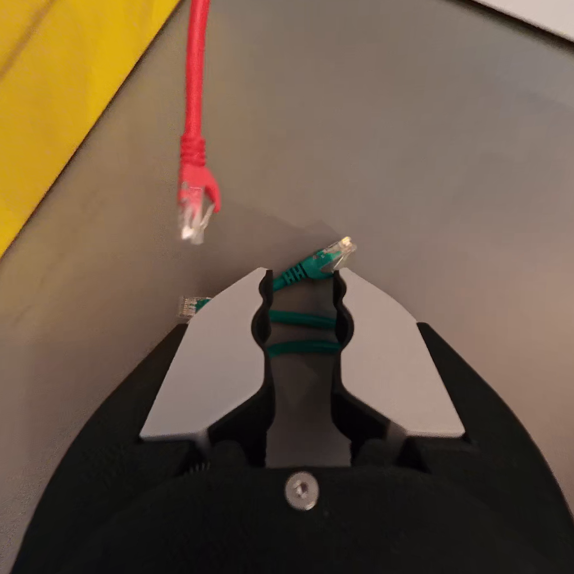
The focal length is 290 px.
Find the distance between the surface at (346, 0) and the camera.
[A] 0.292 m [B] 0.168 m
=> [B] 0.168 m
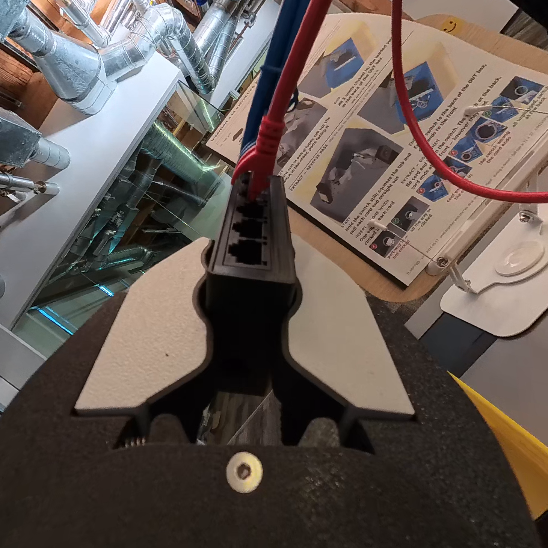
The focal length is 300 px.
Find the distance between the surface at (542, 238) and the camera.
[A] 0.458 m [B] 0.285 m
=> [A] 0.458 m
